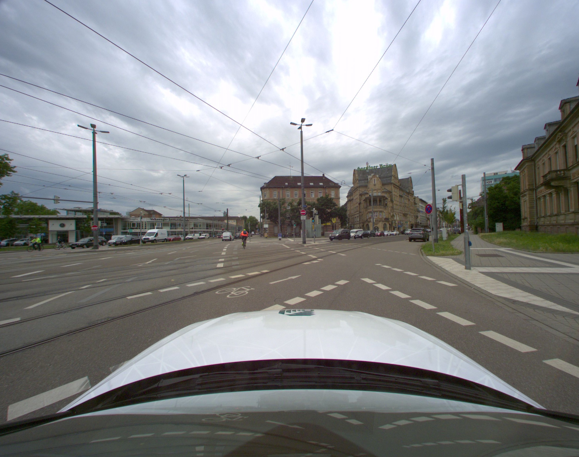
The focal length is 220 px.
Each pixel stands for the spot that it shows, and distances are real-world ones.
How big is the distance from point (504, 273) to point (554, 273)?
113 cm

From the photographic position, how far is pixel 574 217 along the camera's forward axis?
65.8 feet

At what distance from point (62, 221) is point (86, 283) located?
76.3m

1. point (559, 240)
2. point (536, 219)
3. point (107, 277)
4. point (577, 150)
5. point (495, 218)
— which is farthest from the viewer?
point (495, 218)

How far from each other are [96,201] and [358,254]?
29138mm

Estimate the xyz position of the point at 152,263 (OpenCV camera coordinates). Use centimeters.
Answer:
(-729, 184, 1118)

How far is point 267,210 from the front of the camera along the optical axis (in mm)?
59091

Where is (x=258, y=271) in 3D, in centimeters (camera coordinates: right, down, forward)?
(-125, 157, 769)

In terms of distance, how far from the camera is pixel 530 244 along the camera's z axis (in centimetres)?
1210

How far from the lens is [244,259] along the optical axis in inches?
450

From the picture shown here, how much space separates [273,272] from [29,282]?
779cm

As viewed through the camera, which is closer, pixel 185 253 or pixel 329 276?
pixel 329 276

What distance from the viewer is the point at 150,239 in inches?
1520

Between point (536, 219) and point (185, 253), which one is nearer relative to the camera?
point (185, 253)

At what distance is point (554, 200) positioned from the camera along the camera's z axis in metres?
24.7

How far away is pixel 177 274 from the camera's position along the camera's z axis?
25.4 ft

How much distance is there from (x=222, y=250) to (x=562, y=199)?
34.5 meters

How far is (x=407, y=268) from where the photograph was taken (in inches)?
329

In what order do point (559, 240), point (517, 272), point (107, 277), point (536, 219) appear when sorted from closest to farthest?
1. point (517, 272)
2. point (107, 277)
3. point (559, 240)
4. point (536, 219)

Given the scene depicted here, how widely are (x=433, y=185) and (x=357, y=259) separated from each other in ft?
42.6

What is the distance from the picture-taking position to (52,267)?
34.3ft

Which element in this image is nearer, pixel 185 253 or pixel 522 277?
pixel 522 277

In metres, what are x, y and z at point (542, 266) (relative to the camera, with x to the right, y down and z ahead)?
(8.43, 1.33, 7.35)
